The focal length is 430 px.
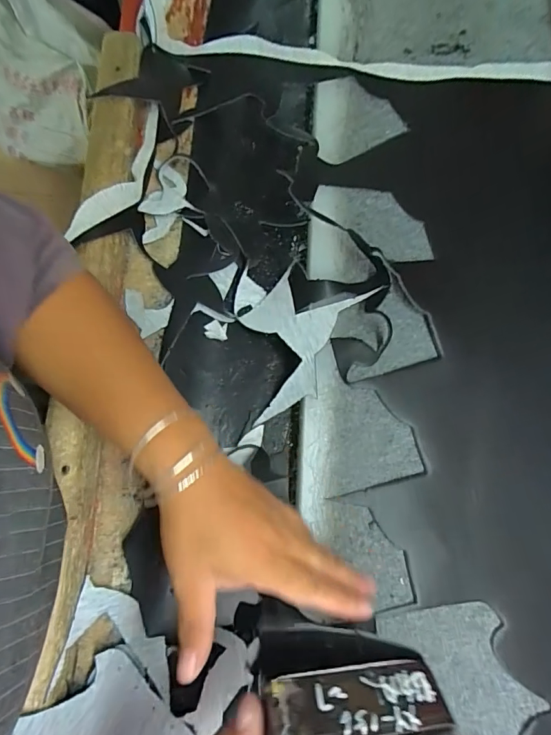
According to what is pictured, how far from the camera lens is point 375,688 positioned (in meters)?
0.239

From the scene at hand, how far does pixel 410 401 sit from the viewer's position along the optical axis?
0.422 metres

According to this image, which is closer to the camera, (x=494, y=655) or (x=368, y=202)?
(x=494, y=655)

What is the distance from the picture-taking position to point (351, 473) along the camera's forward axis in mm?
401

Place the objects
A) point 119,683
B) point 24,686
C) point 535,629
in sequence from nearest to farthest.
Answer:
point 24,686 → point 119,683 → point 535,629

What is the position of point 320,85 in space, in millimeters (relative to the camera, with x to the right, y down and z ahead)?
(48, -314, 503)

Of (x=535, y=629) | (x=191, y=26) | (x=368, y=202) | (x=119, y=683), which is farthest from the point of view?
(x=191, y=26)

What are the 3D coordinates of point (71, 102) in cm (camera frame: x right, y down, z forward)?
(-60.2, -77.1, 126.5)

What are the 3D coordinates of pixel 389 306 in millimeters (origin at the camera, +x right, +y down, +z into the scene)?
(112, -60, 445)

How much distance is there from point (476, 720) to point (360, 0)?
2.526ft

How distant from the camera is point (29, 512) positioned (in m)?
0.235

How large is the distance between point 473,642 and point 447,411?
200mm

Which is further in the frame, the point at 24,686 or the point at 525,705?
the point at 525,705

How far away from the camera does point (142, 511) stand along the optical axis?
1.279 feet

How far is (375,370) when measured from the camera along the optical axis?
0.427m

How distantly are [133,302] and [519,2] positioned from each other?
59.6cm

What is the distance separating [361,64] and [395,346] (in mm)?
332

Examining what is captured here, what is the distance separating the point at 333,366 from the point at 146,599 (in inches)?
10.73

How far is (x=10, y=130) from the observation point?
135.0cm

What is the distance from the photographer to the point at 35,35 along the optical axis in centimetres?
119.4

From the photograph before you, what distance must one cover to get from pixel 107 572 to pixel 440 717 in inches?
10.96

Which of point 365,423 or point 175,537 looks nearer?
point 175,537

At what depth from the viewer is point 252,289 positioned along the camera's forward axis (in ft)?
1.537
